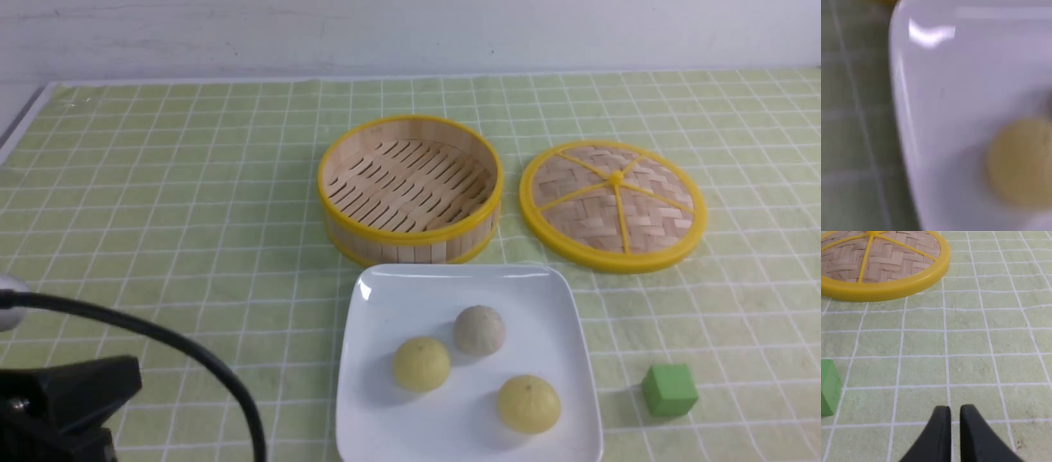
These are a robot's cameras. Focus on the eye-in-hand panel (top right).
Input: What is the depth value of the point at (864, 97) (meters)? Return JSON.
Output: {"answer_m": 0.405}
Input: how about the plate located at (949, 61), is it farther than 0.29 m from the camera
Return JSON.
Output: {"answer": true}
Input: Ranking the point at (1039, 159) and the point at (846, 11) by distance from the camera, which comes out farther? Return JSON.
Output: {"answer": "point at (846, 11)"}
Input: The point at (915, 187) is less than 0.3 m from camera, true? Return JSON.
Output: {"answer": false}
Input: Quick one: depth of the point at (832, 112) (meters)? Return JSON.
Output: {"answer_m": 0.391}
